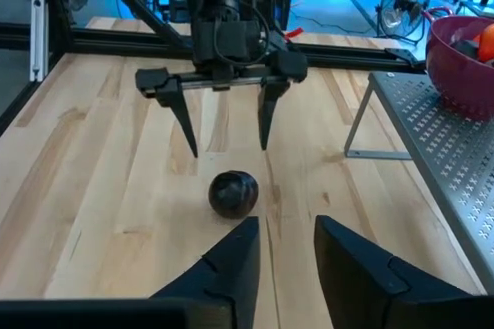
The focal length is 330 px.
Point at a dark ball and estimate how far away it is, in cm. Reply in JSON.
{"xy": [232, 195], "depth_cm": 36.2}
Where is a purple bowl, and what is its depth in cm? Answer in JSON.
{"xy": [488, 93], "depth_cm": 30.3}
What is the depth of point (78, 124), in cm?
49.5
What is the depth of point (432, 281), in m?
0.063
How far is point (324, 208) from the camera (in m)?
0.428
